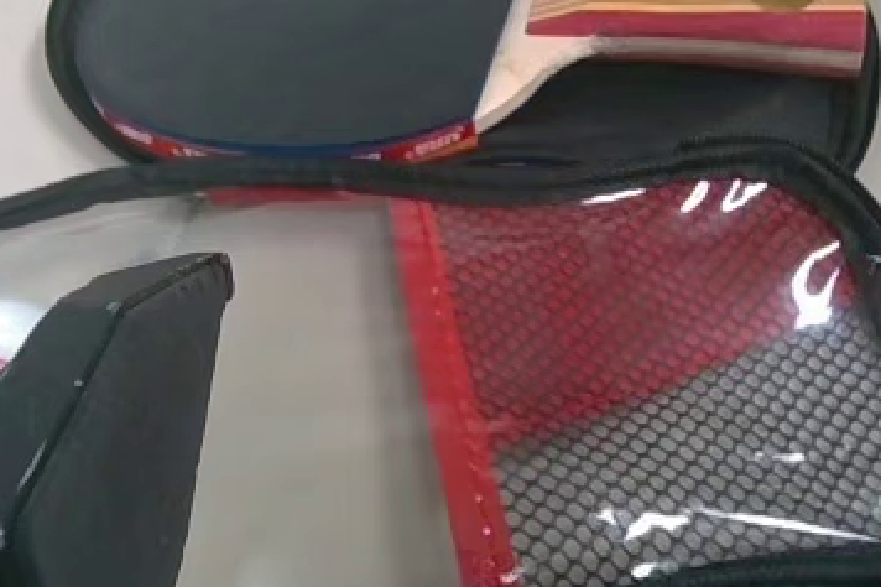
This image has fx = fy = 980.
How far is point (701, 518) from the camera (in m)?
0.184
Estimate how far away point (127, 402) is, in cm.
7.4
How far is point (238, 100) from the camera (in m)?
0.287
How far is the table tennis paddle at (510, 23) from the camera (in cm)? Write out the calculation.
True size ~ 24.8 cm
Edge pixels: (75, 23), (867, 23)
Size in the image = 867 - 75 = 792 px
Depth = focal length * true size / size in the image = 980 * 24.8 / 792 = 30.7 cm
